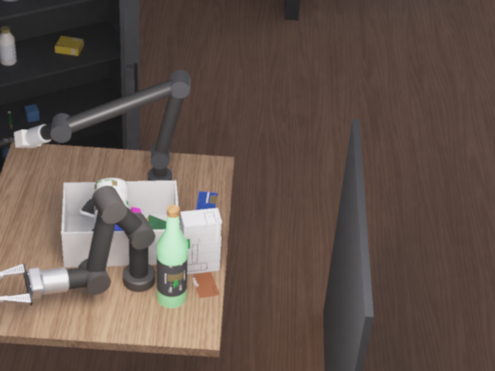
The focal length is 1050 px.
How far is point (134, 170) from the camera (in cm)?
306.7
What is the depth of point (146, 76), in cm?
458.5
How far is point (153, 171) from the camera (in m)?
2.99
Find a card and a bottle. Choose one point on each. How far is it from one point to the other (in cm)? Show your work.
Card: at (206, 200), depth: about 298.2 cm
Bottle: at (172, 262), depth: about 255.5 cm
Difference in the image plane: about 15.9 cm
Depth difference = 298.2 - 255.5 = 42.7 cm
Distance = sqrt(difference in the image plane^2 + depth difference^2) = sqrt(15.9^2 + 42.7^2) = 45.6 cm
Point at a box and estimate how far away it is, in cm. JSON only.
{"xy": [202, 239], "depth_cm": 268.3}
